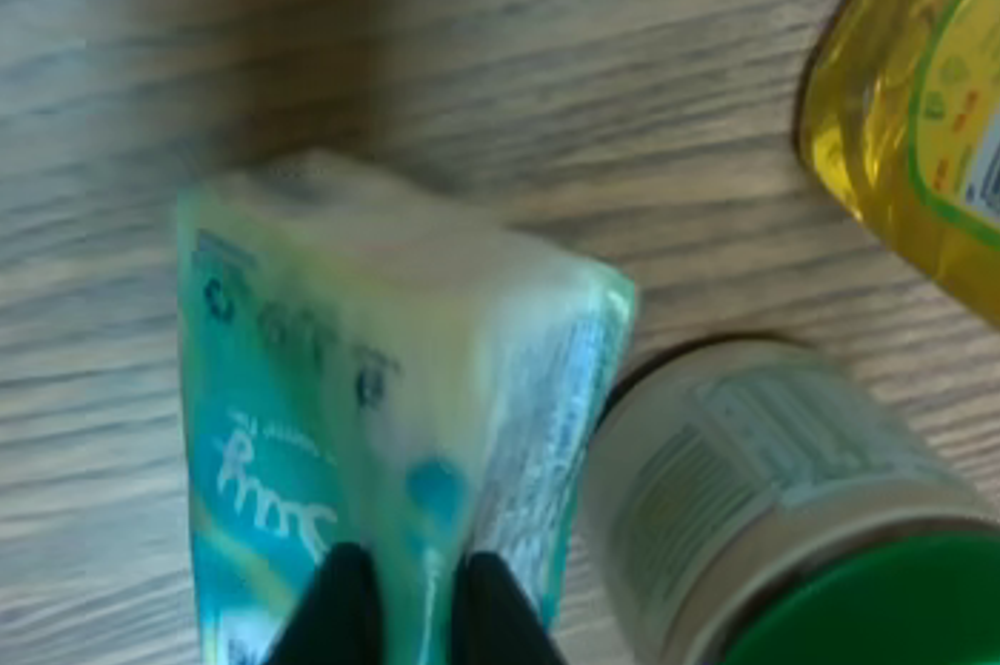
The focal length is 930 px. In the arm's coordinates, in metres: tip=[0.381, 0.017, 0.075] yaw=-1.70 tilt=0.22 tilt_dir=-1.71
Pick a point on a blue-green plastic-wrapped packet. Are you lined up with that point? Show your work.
Blue-green plastic-wrapped packet: at (404, 338)
Going straight down, the gripper lands at: (441, 597)
Error right in the picture ≈ -0.003 m
Error up in the picture ≈ 0.028 m
Picture right, in the arm's axes = (cos(yaw), sin(yaw)) = (cos(-1.70), sin(-1.70)) = (-0.129, -0.992)
Picture up, in the arm's axes = (-sin(yaw), cos(yaw)) = (0.992, -0.129)
Move = error right * picture right + error up * picture up = -0.003 * (-0.129, -0.992) + 0.028 * (0.992, -0.129) = (0.028, -0.001) m
New position = tip + move = (0.381, 0.017) + (0.028, -0.001) = (0.409, 0.016) m
Distance to move = sqrt(0.028^2 + (-0.001)^2) = 0.028 m
Lined up (within 0.02 m)? 0.028 >= 0.02, so no
